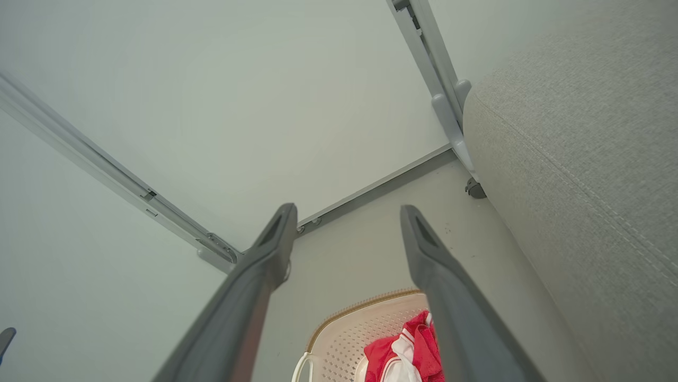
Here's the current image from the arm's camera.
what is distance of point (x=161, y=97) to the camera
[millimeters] Somewhere near 733 mm.
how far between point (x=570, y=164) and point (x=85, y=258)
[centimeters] 99.1 cm
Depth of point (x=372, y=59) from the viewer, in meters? Maybe 0.662 m.
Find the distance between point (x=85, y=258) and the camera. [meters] I'd say 0.654 m.
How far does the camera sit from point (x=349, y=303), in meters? It's 0.698 m away.
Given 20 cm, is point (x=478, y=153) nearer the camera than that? no
